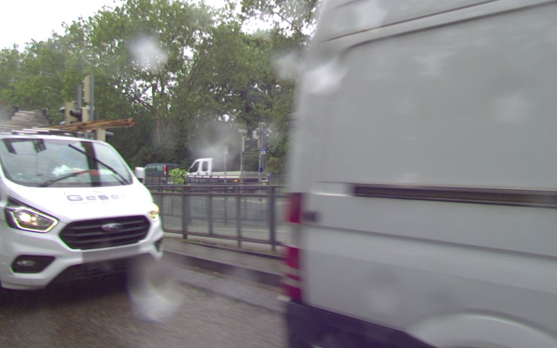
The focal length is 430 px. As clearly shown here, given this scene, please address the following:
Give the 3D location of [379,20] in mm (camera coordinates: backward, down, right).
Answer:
(-2042, -719, 487)

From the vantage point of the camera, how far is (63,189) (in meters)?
4.88

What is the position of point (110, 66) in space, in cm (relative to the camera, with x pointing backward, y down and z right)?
(-4263, -1039, -1673)

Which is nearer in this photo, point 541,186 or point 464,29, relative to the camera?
point 541,186

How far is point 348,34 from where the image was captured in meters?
2.13

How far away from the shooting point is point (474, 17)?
1.80 metres

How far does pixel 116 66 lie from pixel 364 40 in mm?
48200

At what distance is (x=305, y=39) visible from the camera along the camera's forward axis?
2345 millimetres

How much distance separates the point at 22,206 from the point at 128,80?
4557cm

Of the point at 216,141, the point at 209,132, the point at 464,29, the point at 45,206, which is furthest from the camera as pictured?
the point at 209,132

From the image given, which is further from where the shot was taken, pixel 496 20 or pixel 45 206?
pixel 45 206

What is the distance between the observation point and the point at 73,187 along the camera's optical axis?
16.5ft

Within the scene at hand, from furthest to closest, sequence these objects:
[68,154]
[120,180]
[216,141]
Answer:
[216,141] → [68,154] → [120,180]

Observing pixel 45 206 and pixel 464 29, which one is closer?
pixel 464 29

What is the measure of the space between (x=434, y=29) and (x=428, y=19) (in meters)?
0.05

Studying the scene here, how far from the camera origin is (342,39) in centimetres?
217

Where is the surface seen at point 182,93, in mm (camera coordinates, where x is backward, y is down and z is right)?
(-49808, -9108, -11098)

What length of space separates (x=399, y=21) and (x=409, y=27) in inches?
2.1

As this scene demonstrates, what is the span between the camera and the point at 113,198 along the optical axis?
5080 millimetres

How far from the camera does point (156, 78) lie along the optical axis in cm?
4086

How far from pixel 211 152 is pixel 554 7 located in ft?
145

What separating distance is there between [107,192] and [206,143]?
139ft

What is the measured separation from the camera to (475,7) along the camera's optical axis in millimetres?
1785
